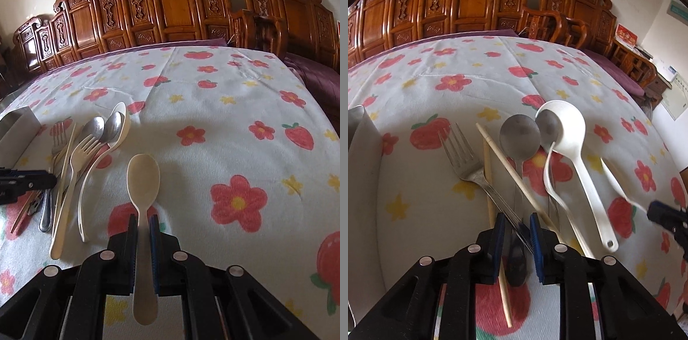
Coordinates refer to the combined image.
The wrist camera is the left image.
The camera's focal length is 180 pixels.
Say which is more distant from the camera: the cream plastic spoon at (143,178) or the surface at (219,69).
the surface at (219,69)
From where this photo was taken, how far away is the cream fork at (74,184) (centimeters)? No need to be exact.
Approximately 18 cm.
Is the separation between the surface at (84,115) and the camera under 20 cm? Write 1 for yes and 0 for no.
0
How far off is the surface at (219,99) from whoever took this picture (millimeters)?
Estimated at 260 mm.
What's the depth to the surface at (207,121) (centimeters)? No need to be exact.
Around 23 cm.
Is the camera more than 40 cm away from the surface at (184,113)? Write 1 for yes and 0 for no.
0
